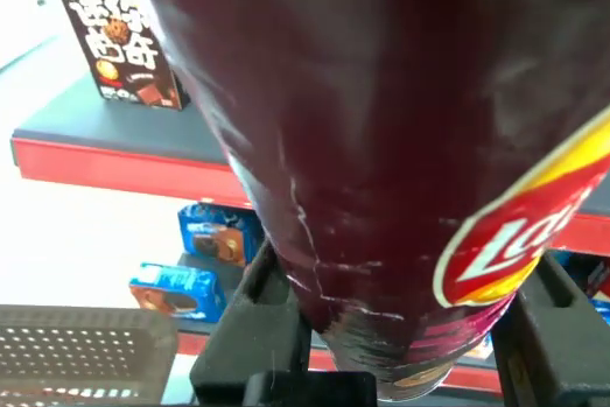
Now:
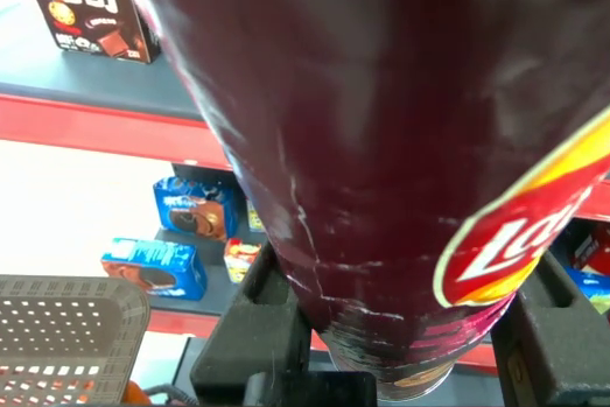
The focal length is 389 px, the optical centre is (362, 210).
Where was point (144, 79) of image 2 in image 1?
[175, 125]
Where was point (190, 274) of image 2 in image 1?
[211, 298]
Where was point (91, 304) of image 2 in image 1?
[127, 334]
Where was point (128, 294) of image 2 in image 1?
[160, 325]
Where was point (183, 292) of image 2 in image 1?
[204, 315]
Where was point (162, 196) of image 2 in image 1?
[186, 223]
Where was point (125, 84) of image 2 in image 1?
[158, 130]
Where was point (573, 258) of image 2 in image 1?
[586, 284]
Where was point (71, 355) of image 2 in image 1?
[106, 378]
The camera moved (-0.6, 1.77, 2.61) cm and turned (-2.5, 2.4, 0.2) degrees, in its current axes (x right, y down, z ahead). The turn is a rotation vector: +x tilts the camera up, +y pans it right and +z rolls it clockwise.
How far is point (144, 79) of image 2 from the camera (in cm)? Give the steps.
Same point in image 1: (175, 125)
Lens distortion: small
Without the rotation = (175, 125) rotated by (2.5, -2.4, -0.2) degrees = (152, 106)
Disparity in y = 106 - 79 = 27 px
Pixels from centre = 106 - 210 = -104 px
Depth = (focal length × move down - pixels from centre × move ahead) / disparity = (389 × 1.77 - (-104) × 2.61) / 27 = (688.53 - (-271.44)) / 27 = 959.97 / 27 = 35.6 cm
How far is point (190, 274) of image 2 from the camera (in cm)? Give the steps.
Same point in image 1: (211, 298)
Lens distortion: small
Without the rotation = (211, 298) rotated by (2.5, -2.4, -0.2) degrees = (194, 282)
Disparity in y = 282 - 274 = 8 px, too small to triangulate
Estimated depth ≈ 60.8 cm
